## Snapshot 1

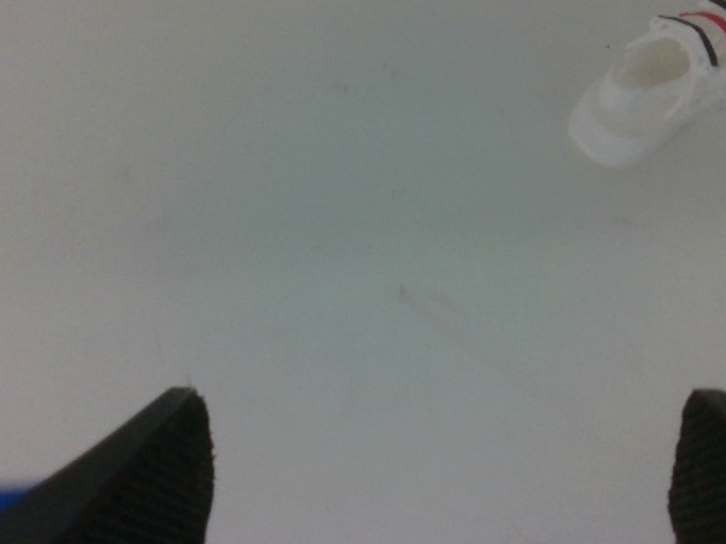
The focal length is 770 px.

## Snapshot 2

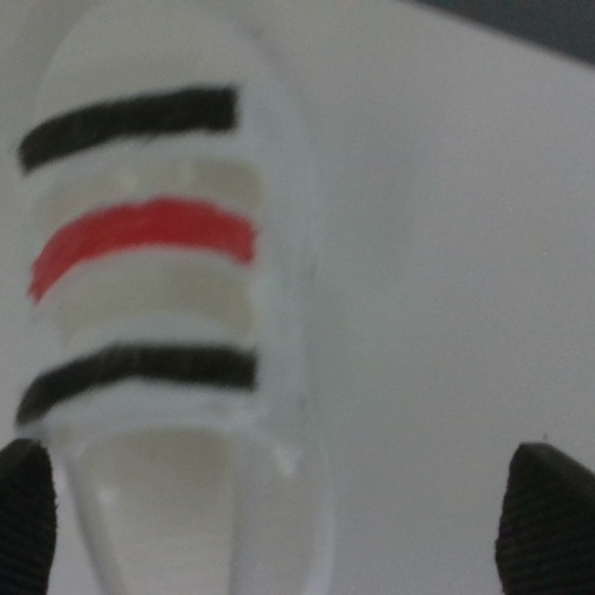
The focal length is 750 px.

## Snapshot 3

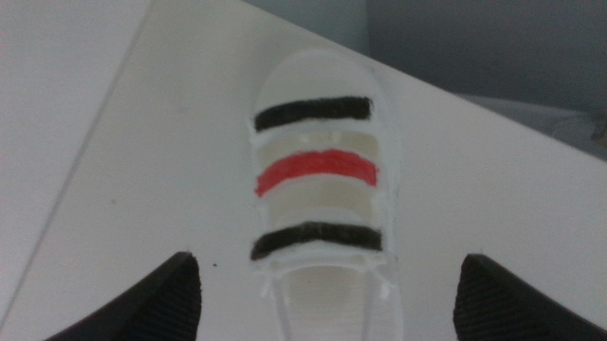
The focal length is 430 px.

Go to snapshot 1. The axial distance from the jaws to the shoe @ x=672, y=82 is thirty centimetres.
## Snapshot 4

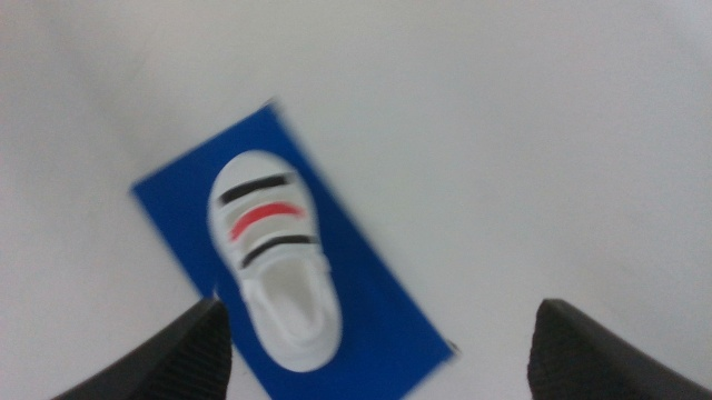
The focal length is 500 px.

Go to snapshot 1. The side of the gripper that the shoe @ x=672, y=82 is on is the right.
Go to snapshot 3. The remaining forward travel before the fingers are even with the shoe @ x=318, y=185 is five centimetres.
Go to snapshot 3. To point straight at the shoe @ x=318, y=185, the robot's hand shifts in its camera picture up.
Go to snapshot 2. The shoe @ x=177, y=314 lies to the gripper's left.
